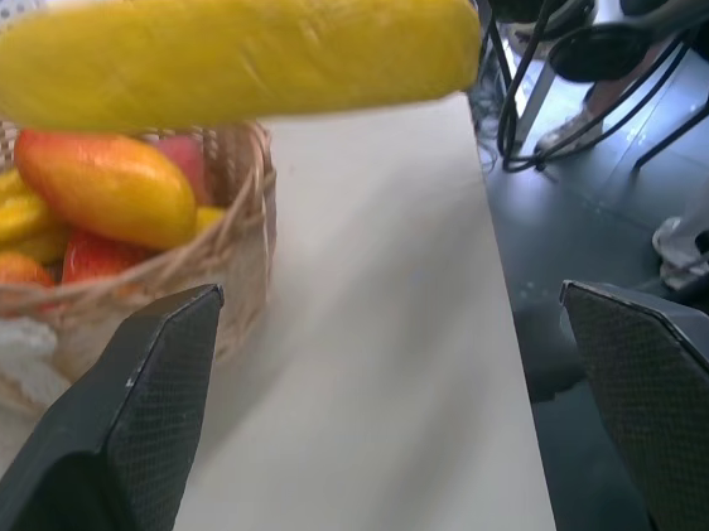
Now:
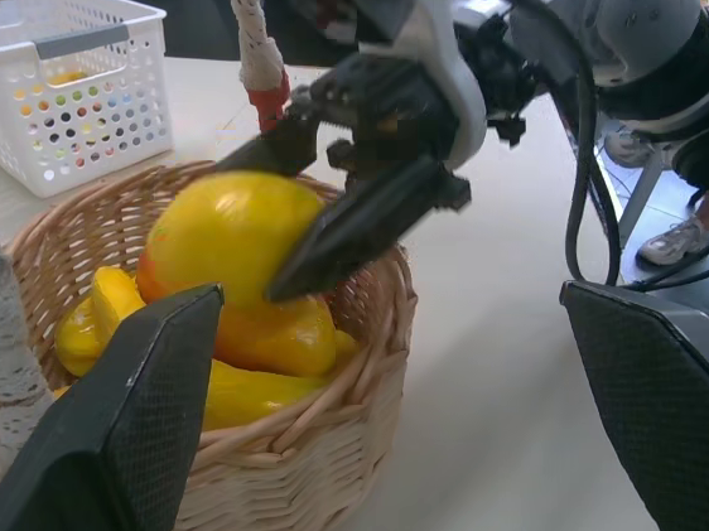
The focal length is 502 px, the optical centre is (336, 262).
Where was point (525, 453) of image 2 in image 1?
[381, 303]
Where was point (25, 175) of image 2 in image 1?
out of view
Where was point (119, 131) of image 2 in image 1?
out of view
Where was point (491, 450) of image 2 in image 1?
[353, 303]
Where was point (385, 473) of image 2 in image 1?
[264, 325]
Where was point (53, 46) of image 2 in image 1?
out of view
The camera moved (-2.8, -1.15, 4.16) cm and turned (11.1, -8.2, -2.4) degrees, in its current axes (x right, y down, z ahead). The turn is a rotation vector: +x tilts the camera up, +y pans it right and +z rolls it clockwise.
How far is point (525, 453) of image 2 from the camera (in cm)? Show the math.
In image 1: (381, 303)
Lens distortion: small
Without the rotation = (381, 303) rotated by (-11.1, 8.2, 2.4) degrees = (454, 410)
Shift in x = 454 - 525 = -71 px
Pixels from centre = 454 - 336 = 118 px
Depth = (focal length * move right - pixels from centre * move ahead) / shift = (502 * (-2.8) - 118 * 4.16) / (-71) = (-1405.6 - 490.88) / (-71) = -1896.48 / (-71) = 26.7 cm
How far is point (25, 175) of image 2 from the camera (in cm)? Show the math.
In image 1: out of view, so can't triangulate
Depth by eye ≈ 44.7 cm
